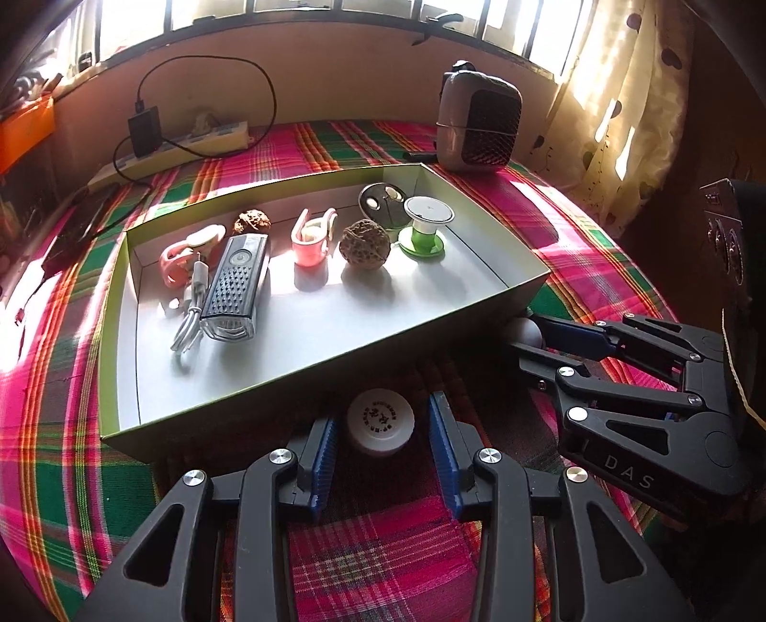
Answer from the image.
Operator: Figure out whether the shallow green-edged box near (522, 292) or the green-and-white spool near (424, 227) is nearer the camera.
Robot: the shallow green-edged box
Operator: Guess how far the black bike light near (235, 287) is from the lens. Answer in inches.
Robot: around 5.2 inches
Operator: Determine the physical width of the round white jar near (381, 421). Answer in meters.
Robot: around 0.026 meters
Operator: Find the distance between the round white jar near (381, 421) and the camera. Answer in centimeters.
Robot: around 11.0 centimeters
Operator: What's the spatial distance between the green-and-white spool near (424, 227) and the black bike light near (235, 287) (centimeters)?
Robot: around 12.2 centimeters
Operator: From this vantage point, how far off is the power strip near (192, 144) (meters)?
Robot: around 0.271 meters
